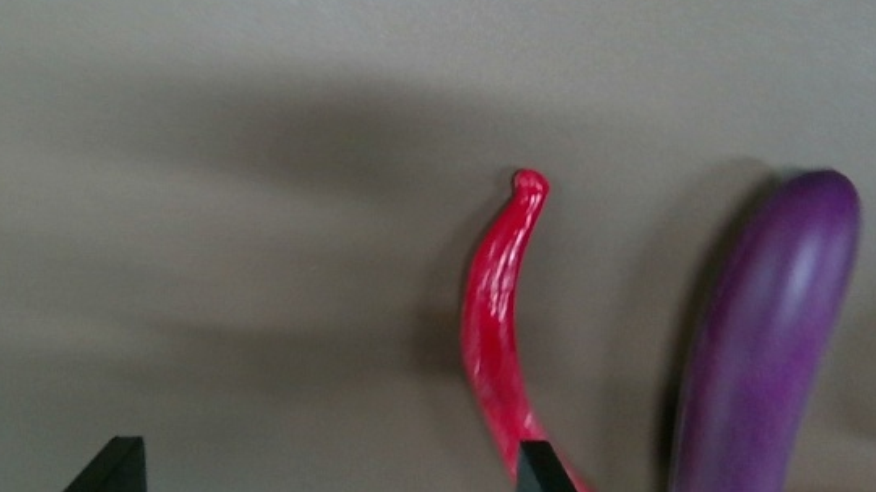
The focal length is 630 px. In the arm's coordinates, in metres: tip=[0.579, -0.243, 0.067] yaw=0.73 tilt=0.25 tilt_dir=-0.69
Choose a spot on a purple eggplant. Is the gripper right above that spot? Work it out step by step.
Purple eggplant: at (779, 293)
Going straight down, the gripper lands at: (337, 318)
Gap right in the image ≈ 0.148 m
Gap up in the image ≈ 0.018 m
Image right, in the arm's axes = (cos(yaw), sin(yaw)) = (cos(0.73), sin(0.73)) = (0.745, 0.667)
Image up, in the arm's axes = (-sin(yaw), cos(yaw)) = (-0.667, 0.745)
Move = gap right * image right + gap up * image up = 0.148 * (0.745, 0.667) + 0.018 * (-0.667, 0.745) = (0.098, 0.112) m
Target = tip + move = (0.579, -0.243) + (0.098, 0.112) = (0.677, -0.131) m
Length of the move = sqrt(0.098^2 + 0.112^2) = 0.149 m
Lined up (within 0.02 m)? 0.149 >= 0.02, so no
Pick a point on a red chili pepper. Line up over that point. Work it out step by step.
Red chili pepper: at (488, 347)
Going straight down, the gripper lands at: (337, 318)
Gap right in the image ≈ 0.056 m
Gap up in the image ≈ -0.010 m
Image right, in the arm's axes = (cos(yaw), sin(yaw)) = (cos(0.73), sin(0.73)) = (0.745, 0.667)
Image up, in the arm's axes = (-sin(yaw), cos(yaw)) = (-0.667, 0.745)
Move = gap right * image right + gap up * image up = 0.056 * (0.745, 0.667) + (-0.010) * (-0.667, 0.745) = (0.048, 0.030) m
Target = tip + move = (0.579, -0.243) + (0.048, 0.030) = (0.627, -0.213) m
Length of the move = sqrt(0.048^2 + 0.030^2) = 0.057 m
Lined up before the move (within 0.02 m)? 0.057 >= 0.02, so no
